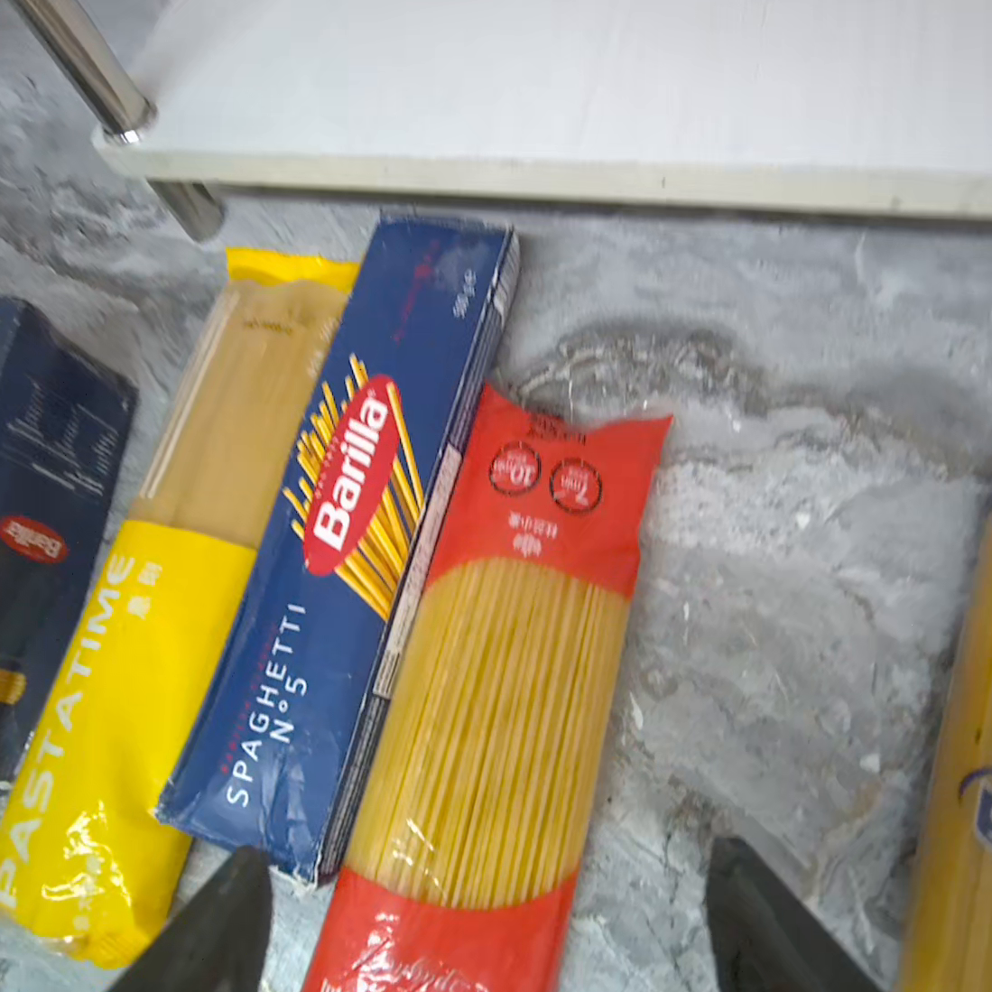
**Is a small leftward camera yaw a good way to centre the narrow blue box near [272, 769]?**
yes

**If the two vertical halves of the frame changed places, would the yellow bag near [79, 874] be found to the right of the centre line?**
yes

